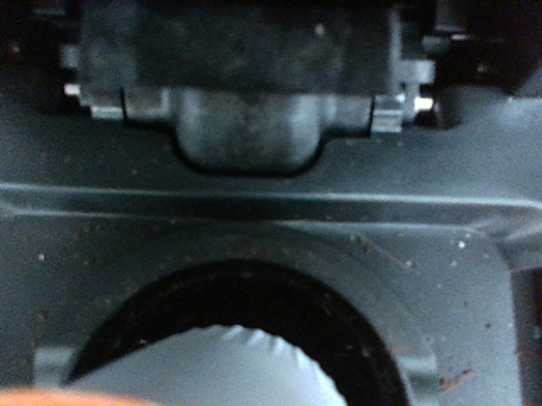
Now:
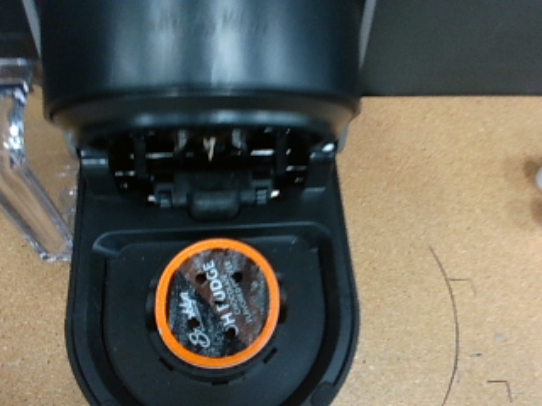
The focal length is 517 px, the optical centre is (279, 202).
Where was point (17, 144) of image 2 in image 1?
out of view
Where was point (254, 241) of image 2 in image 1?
[353, 231]
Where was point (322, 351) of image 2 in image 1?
out of view
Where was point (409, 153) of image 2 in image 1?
out of view
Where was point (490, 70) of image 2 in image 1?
out of view
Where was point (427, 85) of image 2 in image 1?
out of view
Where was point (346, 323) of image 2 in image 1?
out of view
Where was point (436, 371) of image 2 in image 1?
out of view
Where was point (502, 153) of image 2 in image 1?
out of view
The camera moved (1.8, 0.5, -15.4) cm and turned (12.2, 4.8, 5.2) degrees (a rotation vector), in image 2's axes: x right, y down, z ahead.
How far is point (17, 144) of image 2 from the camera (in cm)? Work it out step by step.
Match in image 1: out of view, so can't triangulate
Depth: about 24.3 cm
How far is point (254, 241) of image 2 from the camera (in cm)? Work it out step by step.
Match in image 1: (353, 231)
Lens distortion: small
Without the rotation = (353, 231) rotated by (-12.2, -4.8, -5.2) degrees = (318, 338)
Disparity in y = 338 - 241 = 97 px
Pixels from centre = 338 - 202 = 136 px
Depth = (focal length * move down - pixels from centre * move ahead) / disparity = (517 * 0.5 - 136 * (-15.4)) / 97 = (258.5 - (-2094.4)) / 97 = 2352.9 / 97 = 24.3 cm
